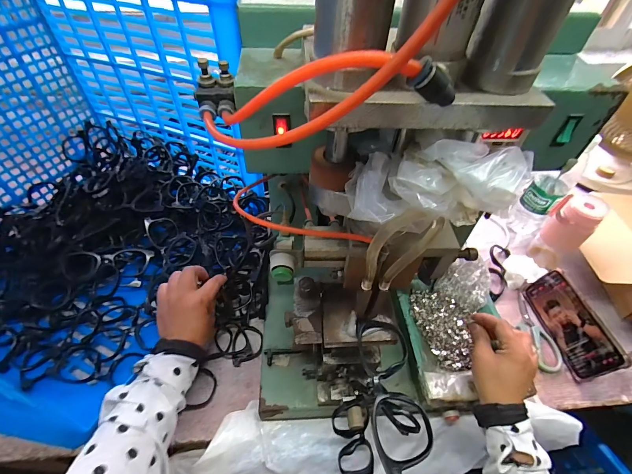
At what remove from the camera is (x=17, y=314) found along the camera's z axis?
495 millimetres

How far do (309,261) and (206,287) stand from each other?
197 mm

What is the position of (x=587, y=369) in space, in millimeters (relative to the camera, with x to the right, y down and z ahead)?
(412, 202, 473)

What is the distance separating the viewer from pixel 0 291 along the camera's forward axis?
50.5cm

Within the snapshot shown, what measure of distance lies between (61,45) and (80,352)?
1.752 feet

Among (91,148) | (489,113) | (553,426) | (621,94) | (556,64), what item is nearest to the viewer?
(489,113)

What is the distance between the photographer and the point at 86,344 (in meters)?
0.458

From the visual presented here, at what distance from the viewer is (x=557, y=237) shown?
59.4 cm

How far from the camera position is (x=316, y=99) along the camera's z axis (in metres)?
0.155

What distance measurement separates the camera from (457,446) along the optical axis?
44.3 cm

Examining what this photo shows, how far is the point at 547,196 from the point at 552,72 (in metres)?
0.413

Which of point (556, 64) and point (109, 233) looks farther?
point (109, 233)

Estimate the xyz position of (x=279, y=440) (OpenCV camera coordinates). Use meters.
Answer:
(-0.048, 0.268, 0.410)

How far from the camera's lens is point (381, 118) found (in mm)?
163

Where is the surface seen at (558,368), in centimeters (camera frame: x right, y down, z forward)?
(38.8, 21.0, 49.7)

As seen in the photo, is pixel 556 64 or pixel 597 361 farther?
pixel 597 361

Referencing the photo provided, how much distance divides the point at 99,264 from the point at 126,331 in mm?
123

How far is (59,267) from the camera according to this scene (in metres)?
0.495

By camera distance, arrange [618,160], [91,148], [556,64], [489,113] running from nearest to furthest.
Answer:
[489,113] < [556,64] < [91,148] < [618,160]

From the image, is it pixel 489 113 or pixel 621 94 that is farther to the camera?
pixel 621 94

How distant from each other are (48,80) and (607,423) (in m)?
1.828

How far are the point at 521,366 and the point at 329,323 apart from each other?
0.230 meters

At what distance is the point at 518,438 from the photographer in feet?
1.102
